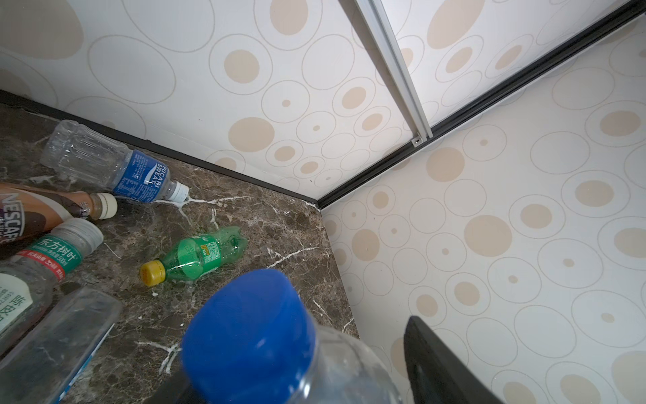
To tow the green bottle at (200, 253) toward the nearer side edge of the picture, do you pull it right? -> no
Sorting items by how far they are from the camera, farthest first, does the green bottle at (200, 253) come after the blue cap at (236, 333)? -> no
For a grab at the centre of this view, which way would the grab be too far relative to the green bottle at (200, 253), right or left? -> right
